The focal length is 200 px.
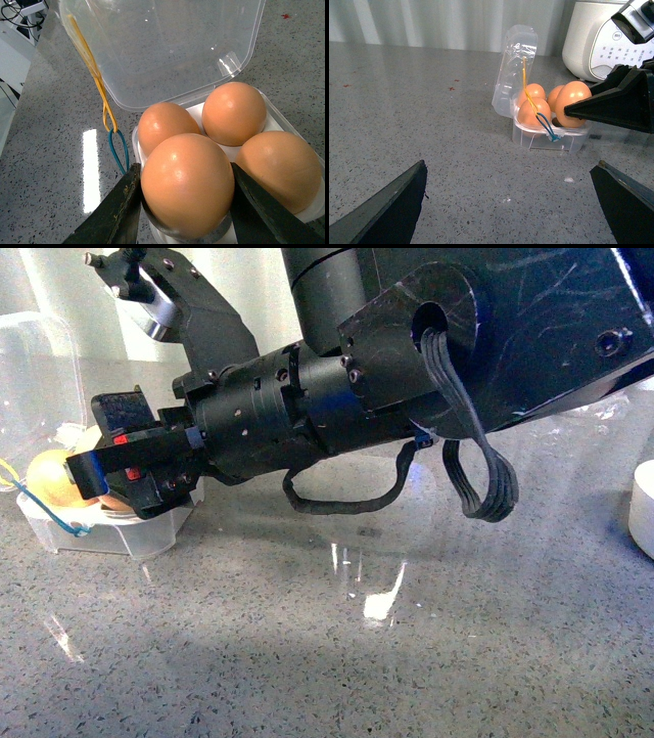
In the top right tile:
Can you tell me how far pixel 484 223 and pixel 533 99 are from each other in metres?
0.156

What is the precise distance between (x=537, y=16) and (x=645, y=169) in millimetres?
569

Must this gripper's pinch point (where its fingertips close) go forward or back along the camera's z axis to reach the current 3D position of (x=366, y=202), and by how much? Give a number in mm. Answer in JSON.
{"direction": "back", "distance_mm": 31}

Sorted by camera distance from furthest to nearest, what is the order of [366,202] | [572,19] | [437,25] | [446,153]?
[437,25] > [572,19] > [446,153] > [366,202]

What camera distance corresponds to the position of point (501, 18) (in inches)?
25.72

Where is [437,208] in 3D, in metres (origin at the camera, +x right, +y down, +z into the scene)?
(-0.049, 0.078, 0.187)

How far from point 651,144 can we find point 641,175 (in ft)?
0.268

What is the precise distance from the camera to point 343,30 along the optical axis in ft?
2.266

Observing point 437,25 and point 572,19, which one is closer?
point 572,19

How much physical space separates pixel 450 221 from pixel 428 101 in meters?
0.236

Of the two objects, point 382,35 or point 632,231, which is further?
point 382,35

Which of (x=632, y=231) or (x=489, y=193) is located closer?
(x=632, y=231)

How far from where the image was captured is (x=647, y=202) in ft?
0.230

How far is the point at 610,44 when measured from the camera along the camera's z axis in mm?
409

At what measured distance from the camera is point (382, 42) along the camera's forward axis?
70.6cm

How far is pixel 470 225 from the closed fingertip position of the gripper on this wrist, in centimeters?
10.3

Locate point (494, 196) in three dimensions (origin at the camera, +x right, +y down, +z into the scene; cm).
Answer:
(0.4, 7.1, 20.2)

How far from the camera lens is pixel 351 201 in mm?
189

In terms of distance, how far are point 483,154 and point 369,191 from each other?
12.6 centimetres

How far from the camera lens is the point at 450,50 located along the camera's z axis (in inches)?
27.42

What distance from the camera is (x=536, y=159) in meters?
0.251

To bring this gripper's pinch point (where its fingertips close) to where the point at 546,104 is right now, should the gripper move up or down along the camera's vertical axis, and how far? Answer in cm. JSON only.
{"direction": "up", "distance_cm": 4.8}

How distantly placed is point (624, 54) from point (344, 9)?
82.3 cm

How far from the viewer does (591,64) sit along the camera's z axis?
0.436m

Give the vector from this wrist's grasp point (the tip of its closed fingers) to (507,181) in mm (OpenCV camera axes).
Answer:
(9, 39, 118)

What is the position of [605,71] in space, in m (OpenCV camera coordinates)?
(0.248, -0.117, 0.436)

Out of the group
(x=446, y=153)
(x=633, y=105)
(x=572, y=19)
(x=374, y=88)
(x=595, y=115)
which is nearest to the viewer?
(x=633, y=105)
